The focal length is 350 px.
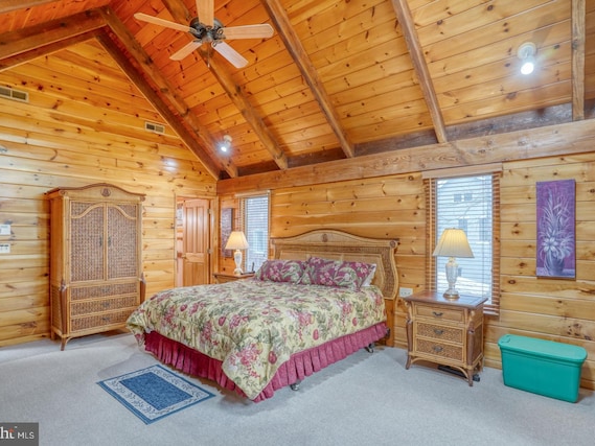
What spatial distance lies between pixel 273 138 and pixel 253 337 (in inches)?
134

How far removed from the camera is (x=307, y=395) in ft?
9.78

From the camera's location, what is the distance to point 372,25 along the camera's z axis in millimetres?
3381

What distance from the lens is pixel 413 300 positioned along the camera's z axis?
3.52 meters

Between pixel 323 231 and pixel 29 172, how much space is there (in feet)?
12.6

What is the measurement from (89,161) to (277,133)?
105 inches

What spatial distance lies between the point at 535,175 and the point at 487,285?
3.91 ft

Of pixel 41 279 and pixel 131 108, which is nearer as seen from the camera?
pixel 41 279

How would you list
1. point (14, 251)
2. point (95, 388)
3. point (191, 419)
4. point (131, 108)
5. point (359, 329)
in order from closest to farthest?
1. point (191, 419)
2. point (95, 388)
3. point (359, 329)
4. point (14, 251)
5. point (131, 108)

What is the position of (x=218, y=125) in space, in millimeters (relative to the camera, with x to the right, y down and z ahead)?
(-1265, -1550, 5655)

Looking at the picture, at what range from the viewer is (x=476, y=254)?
3.75 metres

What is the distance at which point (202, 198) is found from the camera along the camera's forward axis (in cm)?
656

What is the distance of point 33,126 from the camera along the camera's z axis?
4.52 meters

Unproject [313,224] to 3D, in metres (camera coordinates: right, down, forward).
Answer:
(0.24, 0.02, 5.26)

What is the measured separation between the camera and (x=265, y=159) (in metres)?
5.90

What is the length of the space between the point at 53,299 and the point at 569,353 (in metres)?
5.53

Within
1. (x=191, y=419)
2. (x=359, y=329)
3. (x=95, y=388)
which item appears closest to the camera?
(x=191, y=419)

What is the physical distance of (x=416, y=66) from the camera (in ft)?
10.8

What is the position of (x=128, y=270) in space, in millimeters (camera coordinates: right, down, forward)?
(-2261, 629, 4751)

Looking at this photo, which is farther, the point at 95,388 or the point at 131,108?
the point at 131,108

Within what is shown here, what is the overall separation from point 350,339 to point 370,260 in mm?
1179

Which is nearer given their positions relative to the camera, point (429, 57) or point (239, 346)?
point (239, 346)

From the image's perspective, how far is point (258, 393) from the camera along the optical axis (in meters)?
2.60
